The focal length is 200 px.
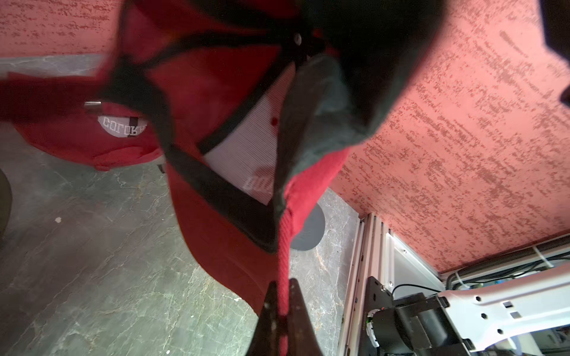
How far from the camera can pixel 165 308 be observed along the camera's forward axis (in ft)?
0.830

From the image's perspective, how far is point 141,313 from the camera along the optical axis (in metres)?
0.239

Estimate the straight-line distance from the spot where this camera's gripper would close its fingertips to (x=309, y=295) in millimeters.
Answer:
313

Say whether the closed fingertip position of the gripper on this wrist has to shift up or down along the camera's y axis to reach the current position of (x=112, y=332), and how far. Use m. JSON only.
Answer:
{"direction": "down", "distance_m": 0.110}

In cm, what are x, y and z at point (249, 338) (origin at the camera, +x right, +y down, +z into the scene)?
(-4.6, 21.2, 28.1)

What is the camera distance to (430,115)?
0.459 meters

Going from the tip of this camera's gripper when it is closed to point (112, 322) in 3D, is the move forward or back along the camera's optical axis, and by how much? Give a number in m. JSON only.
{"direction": "forward", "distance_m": 0.127}

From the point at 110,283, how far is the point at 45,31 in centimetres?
41.8

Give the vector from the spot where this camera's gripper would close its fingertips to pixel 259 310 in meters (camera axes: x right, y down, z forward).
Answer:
(-0.016, 0.038, 0.046)

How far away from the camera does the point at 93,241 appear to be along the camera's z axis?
254 mm

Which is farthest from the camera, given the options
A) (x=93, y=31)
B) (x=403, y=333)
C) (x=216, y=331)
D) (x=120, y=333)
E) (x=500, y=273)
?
(x=500, y=273)

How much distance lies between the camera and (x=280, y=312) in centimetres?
7.3

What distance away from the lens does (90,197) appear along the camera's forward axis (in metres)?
0.278

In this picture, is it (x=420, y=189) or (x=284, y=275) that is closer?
(x=284, y=275)

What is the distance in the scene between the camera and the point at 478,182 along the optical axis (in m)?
0.478

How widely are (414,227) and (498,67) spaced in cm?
40.1

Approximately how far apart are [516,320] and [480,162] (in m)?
0.339

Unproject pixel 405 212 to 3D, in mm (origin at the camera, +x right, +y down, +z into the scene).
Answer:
(361, 98, 587)

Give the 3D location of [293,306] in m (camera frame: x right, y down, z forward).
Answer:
(0.004, 0.046, 0.075)

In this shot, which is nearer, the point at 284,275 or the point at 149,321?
the point at 284,275

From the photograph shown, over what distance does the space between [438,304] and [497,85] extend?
0.408m

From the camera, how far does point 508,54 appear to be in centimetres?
37.0

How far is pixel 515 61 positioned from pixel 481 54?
0.178 ft

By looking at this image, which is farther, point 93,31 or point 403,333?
point 93,31

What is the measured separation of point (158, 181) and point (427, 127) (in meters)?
0.580

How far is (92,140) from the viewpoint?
305 millimetres

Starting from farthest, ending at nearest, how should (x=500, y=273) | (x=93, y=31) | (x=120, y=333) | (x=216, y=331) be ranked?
(x=500, y=273), (x=93, y=31), (x=216, y=331), (x=120, y=333)
